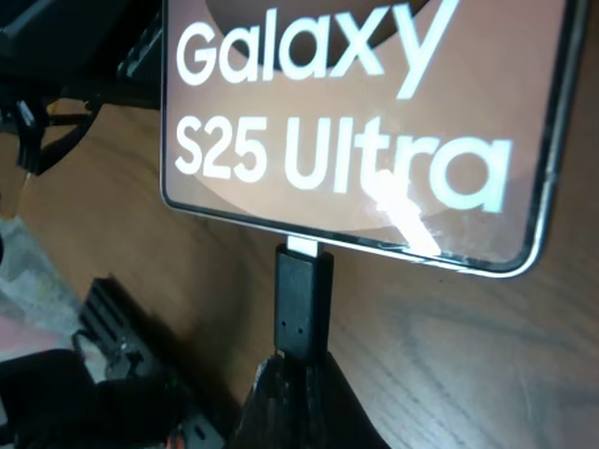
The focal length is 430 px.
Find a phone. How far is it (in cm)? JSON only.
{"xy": [365, 113], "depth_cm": 7.6}
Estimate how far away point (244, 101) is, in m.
0.088
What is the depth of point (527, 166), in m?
0.066
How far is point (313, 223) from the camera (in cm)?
8.4
